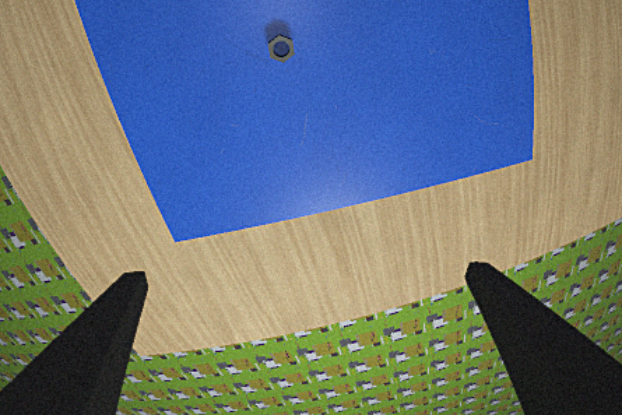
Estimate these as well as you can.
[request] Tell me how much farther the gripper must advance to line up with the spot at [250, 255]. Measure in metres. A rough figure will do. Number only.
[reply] 0.25
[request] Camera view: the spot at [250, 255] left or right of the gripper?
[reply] left
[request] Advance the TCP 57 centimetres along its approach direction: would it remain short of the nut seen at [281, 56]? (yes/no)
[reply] no
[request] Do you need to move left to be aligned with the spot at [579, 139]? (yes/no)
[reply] no
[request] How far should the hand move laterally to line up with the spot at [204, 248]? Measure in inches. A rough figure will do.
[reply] 3 left
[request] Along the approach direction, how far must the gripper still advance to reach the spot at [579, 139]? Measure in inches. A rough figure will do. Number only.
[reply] 9
